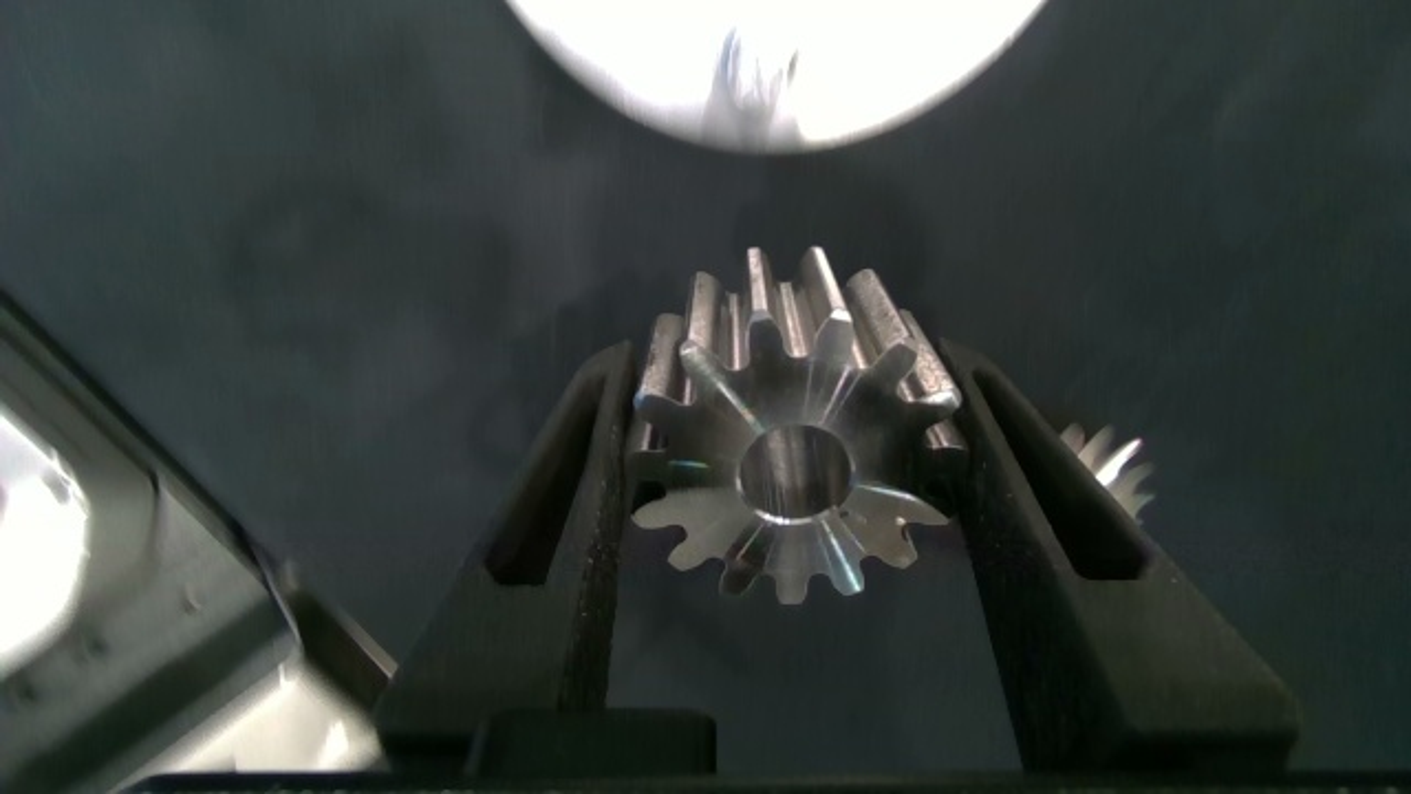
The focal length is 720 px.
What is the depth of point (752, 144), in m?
0.165
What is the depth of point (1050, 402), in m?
0.190
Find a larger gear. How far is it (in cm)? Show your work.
Location: (796, 395)
Endpoints: (638, 397), (961, 455)
Size in the image = √((961 - 638)² + (455 - 397)²) = 328 px
Real size ≈ 4.5 cm
Depth = focal length · real size / size in the image = 720 · 4.5 / 328 = 9.9 cm
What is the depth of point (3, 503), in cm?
24.7
